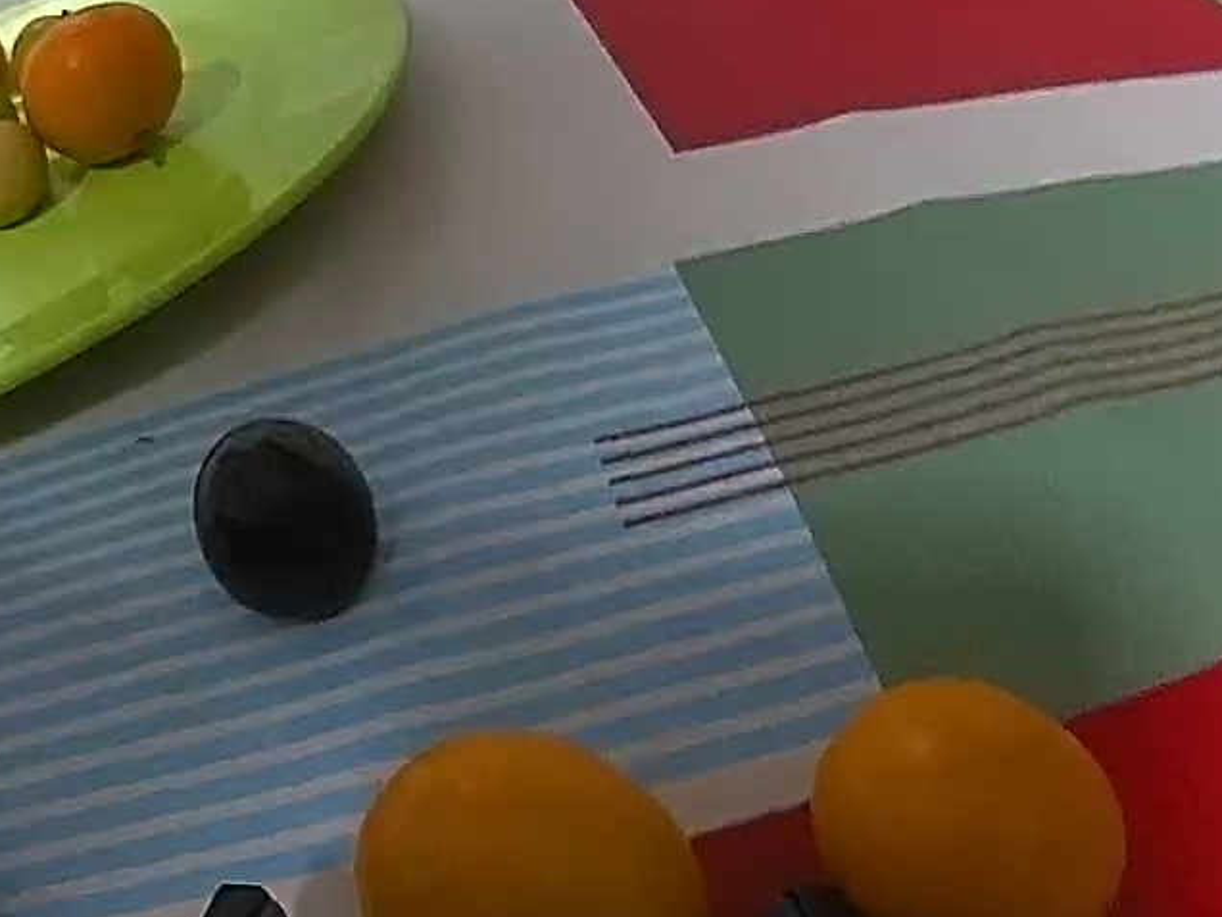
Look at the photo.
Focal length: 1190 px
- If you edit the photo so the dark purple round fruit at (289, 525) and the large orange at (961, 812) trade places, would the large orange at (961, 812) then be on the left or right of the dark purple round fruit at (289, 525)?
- left
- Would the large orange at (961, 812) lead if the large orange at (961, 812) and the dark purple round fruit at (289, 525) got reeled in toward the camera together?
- yes
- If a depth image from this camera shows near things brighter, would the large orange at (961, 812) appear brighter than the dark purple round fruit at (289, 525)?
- yes
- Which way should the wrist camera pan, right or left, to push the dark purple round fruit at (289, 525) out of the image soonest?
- right
